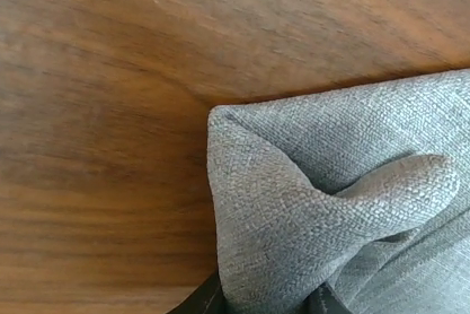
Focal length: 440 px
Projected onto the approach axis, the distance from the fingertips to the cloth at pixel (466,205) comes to 26mm.
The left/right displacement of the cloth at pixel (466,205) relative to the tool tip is 71mm right.
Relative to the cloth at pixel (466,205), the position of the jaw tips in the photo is lower.
